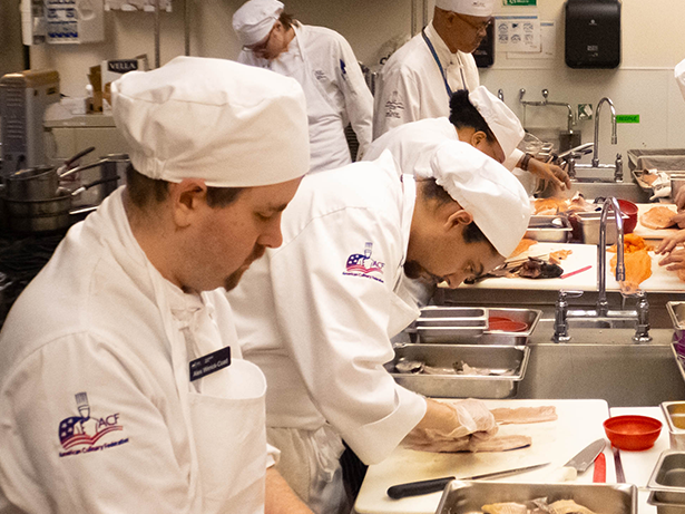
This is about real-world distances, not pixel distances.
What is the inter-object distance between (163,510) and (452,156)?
110 cm

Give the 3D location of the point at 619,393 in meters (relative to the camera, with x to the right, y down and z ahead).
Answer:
(0.69, 0.34, 3.28)

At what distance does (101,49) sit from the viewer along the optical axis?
8.18 metres

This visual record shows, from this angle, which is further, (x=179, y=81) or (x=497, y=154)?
(x=497, y=154)

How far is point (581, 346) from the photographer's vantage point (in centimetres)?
358

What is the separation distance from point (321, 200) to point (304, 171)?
2.53ft

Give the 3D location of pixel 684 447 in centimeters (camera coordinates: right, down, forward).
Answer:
(69, 39, 264)

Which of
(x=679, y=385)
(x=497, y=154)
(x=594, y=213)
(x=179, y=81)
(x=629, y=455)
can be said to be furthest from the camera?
(x=594, y=213)

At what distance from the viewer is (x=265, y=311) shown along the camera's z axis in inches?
105

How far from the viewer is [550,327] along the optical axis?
153 inches

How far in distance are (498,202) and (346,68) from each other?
4549 mm

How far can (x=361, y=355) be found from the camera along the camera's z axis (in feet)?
8.37

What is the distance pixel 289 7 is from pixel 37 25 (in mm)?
1576

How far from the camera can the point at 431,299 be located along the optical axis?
4.33 meters

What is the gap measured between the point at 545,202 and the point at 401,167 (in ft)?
7.17

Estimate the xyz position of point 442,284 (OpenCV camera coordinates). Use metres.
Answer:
(0.32, 0.09, 4.25)

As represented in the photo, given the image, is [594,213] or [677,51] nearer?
[594,213]

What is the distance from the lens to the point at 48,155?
21.7 feet

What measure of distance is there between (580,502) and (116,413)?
0.97 meters

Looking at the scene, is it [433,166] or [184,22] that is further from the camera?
[184,22]

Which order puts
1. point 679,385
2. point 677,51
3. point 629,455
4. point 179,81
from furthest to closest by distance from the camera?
point 677,51, point 679,385, point 629,455, point 179,81

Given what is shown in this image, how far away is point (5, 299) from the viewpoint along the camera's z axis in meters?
4.06

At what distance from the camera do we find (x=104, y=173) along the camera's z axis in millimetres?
6117
